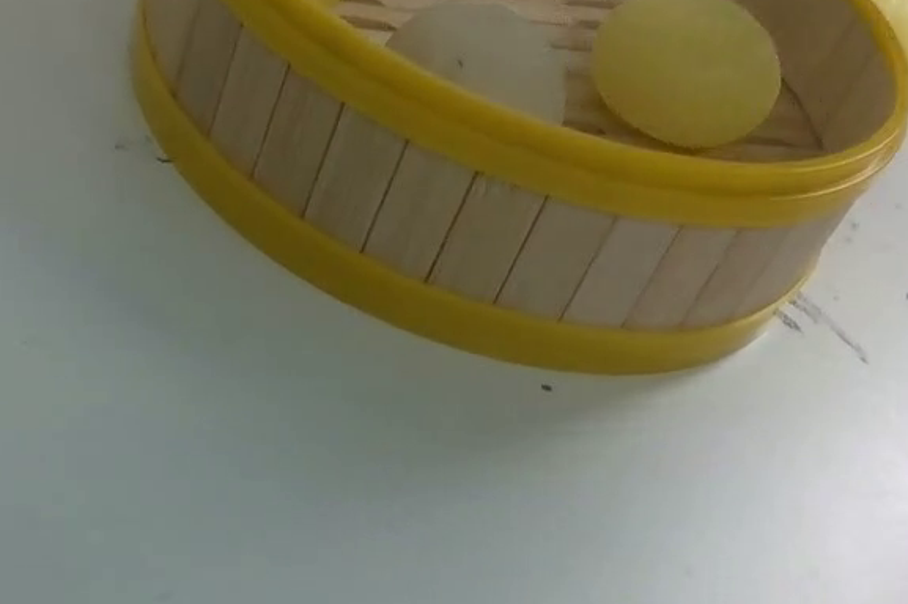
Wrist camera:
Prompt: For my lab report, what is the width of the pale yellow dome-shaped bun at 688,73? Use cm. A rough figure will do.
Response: ~5 cm

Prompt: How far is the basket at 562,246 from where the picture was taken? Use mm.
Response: ~353 mm

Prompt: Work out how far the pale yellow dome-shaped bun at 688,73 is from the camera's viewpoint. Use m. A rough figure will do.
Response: ~0.41 m

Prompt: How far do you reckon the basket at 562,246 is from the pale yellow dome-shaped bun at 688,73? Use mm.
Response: ~91 mm

